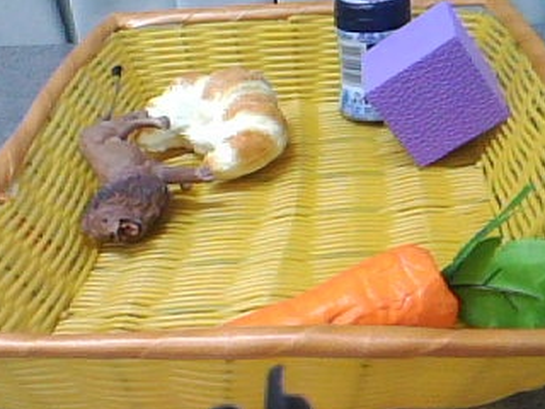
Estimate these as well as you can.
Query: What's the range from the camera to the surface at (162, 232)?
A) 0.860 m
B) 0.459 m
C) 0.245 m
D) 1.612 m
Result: B)
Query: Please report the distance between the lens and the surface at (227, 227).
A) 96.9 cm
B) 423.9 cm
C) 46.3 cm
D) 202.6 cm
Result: C)
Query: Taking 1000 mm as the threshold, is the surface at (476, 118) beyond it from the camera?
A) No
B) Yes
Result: A)
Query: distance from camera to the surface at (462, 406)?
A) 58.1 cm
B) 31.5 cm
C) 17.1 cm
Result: B)
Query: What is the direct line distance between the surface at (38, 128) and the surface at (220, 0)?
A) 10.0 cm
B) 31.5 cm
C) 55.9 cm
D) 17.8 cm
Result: B)
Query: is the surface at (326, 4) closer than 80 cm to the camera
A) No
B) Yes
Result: B)
